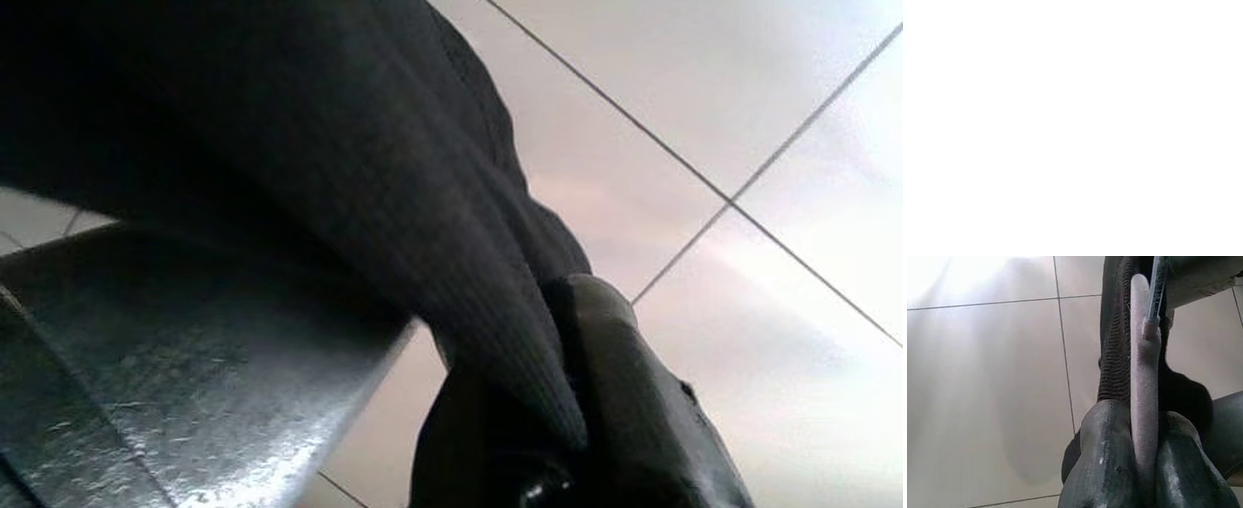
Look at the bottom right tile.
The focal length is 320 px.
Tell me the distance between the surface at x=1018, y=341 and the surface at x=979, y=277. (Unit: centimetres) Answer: That's roughly 23.3 cm.
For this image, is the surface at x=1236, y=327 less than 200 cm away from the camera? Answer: yes
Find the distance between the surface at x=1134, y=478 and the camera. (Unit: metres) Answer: Roughly 0.062 m.
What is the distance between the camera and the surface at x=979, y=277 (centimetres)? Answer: Around 94.5 cm.
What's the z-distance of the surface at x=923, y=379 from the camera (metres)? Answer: Estimated at 0.879 m.
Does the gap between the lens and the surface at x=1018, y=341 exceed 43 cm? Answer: yes
